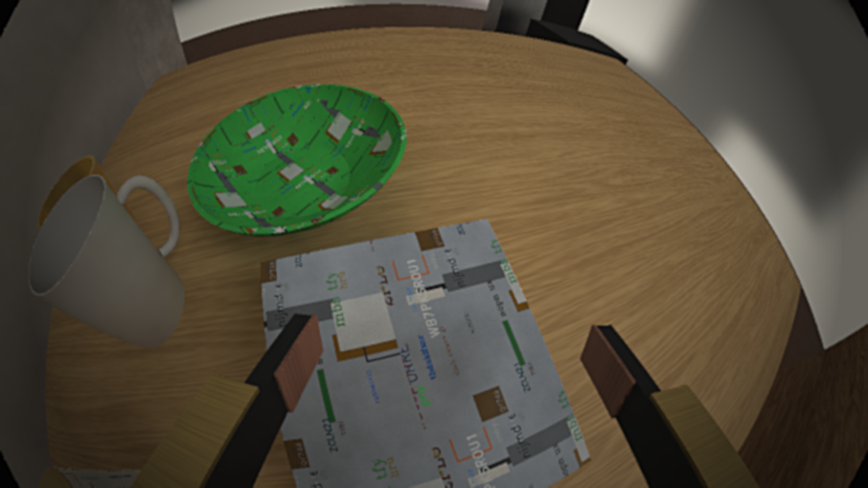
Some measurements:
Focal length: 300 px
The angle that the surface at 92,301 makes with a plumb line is 2 deg.
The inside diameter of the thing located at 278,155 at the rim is 207mm.
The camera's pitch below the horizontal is 56 deg.
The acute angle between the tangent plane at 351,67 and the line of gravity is 90 deg.
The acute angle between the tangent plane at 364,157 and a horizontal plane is 40 deg.
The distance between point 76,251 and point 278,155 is 245mm.
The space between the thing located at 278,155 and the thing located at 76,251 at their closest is 17mm.
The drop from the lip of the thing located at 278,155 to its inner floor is 54mm.
